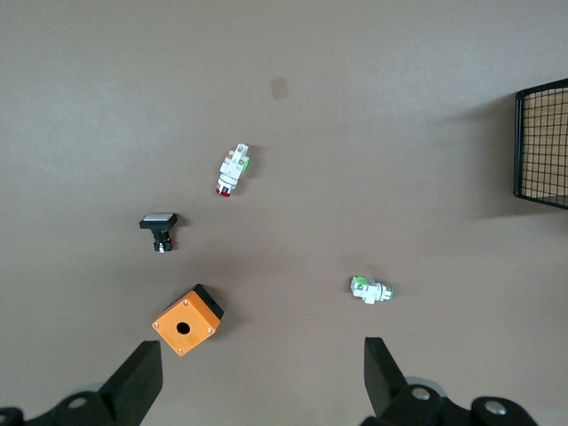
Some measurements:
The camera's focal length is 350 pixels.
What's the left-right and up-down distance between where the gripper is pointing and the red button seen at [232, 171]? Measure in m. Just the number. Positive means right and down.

-0.071, -0.098

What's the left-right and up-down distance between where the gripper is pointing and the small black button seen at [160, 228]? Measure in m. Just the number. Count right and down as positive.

-0.188, -0.011

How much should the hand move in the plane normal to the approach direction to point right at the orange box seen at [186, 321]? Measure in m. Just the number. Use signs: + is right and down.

-0.147, 0.134

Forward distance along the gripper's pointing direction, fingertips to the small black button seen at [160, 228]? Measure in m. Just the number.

0.374

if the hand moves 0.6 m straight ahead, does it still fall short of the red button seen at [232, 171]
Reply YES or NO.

NO

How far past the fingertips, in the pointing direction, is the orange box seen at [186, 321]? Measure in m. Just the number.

0.361

